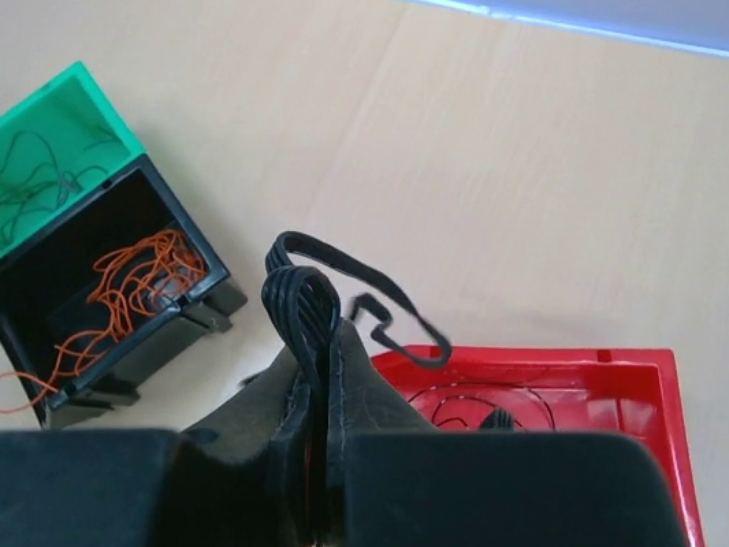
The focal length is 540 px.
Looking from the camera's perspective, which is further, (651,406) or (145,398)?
(145,398)

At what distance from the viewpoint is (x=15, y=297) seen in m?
0.395

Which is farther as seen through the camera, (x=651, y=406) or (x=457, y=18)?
(x=457, y=18)

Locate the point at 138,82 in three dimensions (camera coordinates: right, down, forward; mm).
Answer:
(-222, -188, 518)

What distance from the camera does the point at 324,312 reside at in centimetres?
13.3

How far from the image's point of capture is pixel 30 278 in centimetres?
39.2

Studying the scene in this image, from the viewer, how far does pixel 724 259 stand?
0.374 meters

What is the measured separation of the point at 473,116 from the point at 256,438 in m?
0.417

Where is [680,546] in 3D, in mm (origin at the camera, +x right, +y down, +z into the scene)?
(17, 15, 30)

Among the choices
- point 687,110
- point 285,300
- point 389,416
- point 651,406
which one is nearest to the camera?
point 389,416

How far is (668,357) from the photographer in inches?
11.07

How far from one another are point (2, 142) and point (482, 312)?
15.83 inches

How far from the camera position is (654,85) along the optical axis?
0.429 m

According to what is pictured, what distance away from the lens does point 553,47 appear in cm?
45.6

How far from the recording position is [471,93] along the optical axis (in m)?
0.453

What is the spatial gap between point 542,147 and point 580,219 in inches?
2.65

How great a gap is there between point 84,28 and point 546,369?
0.572 meters

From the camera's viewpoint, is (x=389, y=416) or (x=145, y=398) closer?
(x=389, y=416)

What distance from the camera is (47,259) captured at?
387 millimetres

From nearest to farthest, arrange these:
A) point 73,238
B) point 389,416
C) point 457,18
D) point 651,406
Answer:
point 389,416 → point 651,406 → point 73,238 → point 457,18

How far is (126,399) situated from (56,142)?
23.4 centimetres

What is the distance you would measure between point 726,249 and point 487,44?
24.9 cm

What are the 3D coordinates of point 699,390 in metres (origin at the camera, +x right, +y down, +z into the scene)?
(0.213, 0.074, 0.349)
